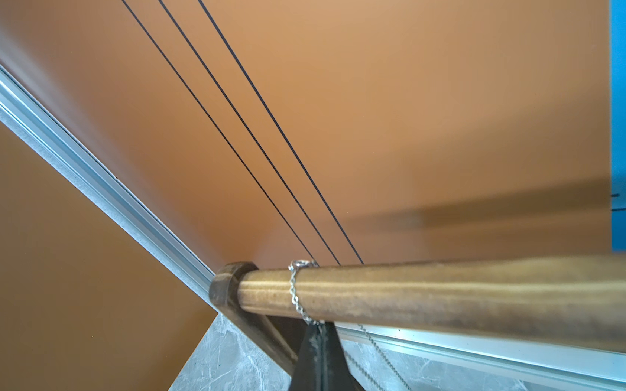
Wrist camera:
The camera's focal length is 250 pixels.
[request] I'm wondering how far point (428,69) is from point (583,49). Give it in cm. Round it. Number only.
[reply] 7
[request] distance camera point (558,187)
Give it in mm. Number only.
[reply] 159
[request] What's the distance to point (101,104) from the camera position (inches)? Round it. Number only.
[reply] 13
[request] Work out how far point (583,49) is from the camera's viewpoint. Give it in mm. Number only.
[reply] 116
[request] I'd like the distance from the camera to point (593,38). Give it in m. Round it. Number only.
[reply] 0.11
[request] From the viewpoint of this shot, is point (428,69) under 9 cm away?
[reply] nope
